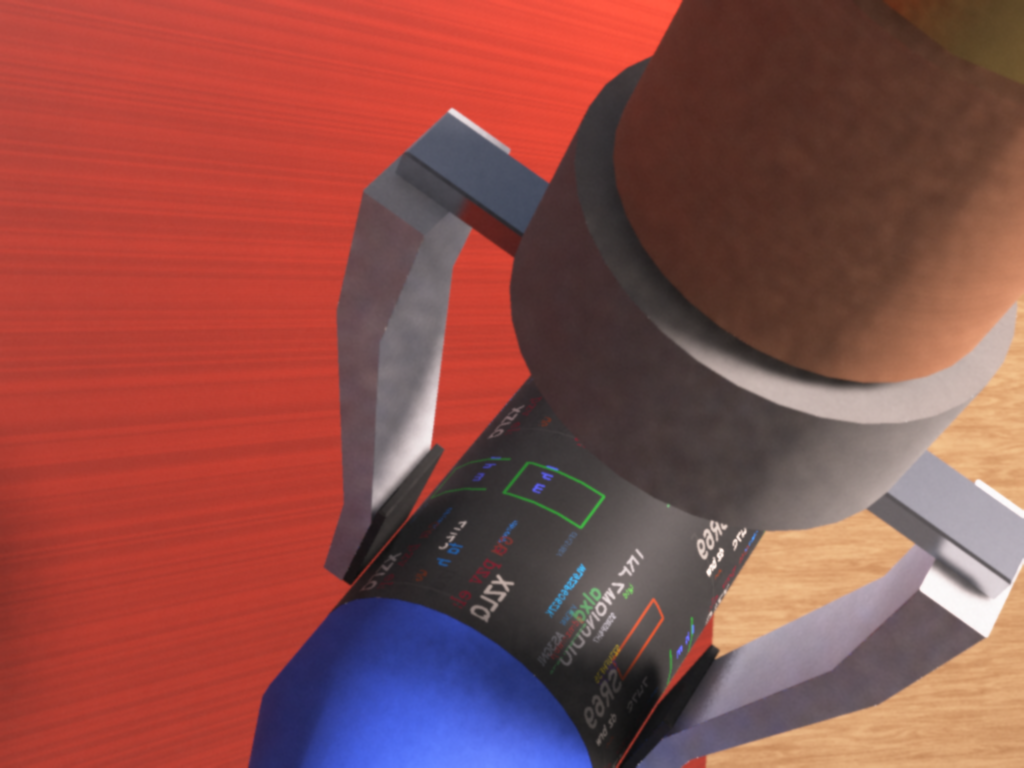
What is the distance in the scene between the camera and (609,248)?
0.809ft

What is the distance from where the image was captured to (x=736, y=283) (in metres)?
0.234

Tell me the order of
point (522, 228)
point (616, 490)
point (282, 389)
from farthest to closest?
point (282, 389), point (616, 490), point (522, 228)

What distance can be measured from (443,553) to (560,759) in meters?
0.048

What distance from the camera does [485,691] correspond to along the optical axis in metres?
0.329

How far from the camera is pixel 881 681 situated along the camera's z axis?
0.972ft

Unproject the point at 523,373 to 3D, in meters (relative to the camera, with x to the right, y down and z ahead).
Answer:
(0.006, -0.005, 0.854)

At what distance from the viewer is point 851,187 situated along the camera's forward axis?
0.708 feet

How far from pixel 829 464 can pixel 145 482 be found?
0.430 m

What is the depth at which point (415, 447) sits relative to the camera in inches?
13.90

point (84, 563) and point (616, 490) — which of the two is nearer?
point (616, 490)

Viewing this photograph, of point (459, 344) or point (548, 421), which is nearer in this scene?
point (548, 421)

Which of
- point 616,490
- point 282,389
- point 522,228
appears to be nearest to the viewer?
point 522,228

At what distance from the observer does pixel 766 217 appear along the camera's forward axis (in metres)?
0.225

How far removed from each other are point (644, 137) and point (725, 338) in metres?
0.030

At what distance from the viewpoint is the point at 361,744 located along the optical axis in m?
0.322

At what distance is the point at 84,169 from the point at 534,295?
37.7cm

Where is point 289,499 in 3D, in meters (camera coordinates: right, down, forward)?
(-0.091, 0.047, 0.711)

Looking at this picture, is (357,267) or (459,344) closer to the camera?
(357,267)

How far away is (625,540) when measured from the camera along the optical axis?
360 millimetres

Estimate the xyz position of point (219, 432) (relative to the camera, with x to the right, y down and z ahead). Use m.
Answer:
(-0.113, 0.019, 0.673)

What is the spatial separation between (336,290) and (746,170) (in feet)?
1.684

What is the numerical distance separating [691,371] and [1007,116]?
59mm
